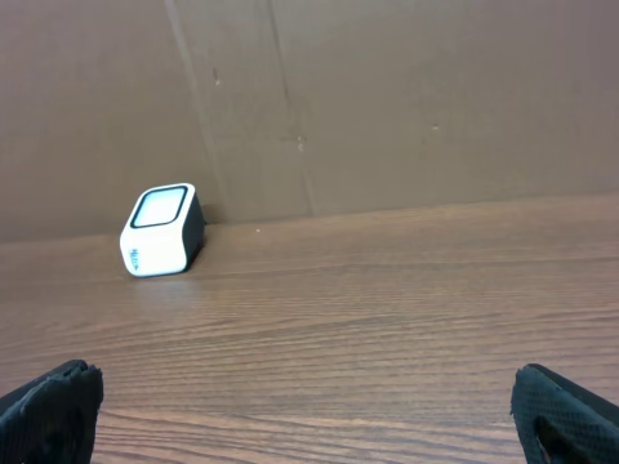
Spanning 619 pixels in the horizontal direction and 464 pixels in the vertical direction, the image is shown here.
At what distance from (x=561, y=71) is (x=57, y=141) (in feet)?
2.541

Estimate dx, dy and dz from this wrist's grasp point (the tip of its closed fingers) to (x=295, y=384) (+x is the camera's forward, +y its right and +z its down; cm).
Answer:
(25.1, -1.2, 9.2)

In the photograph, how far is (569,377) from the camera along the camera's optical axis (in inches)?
11.87

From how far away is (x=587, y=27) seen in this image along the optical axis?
47.5cm

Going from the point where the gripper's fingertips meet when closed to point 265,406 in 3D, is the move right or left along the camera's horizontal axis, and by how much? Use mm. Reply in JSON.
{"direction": "left", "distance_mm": 36}

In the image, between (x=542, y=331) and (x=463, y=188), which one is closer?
(x=542, y=331)

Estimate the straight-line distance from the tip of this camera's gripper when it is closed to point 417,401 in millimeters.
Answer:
245

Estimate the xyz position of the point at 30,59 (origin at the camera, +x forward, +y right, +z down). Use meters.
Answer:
(0.659, -0.441, -0.272)

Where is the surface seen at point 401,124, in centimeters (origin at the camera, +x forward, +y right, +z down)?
(57.3, 12.7, -14.8)

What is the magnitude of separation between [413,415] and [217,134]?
49.1 cm

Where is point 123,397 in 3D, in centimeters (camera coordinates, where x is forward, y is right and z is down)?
(37.0, -16.5, 14.6)

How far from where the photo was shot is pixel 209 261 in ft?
1.917

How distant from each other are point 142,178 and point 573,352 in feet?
2.134

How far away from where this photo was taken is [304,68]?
566 millimetres

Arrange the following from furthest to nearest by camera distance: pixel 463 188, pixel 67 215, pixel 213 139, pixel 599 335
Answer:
1. pixel 67 215
2. pixel 213 139
3. pixel 463 188
4. pixel 599 335

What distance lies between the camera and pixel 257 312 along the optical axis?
1.481ft

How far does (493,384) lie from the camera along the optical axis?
30.9 centimetres

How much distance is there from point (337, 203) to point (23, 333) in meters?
0.444

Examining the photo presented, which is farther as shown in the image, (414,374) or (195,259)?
(195,259)

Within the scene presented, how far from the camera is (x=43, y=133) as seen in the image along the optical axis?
0.722 m

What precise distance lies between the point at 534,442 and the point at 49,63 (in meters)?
0.788

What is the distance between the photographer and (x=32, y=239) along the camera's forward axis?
85.8 cm

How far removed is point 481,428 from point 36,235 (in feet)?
2.925

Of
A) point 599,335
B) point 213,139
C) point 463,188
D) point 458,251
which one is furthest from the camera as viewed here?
point 213,139

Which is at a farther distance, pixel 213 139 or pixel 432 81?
pixel 213 139

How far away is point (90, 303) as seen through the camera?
53.6 cm

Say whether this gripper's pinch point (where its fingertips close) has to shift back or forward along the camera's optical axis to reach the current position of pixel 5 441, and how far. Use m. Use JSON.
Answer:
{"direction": "back", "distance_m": 0.028}
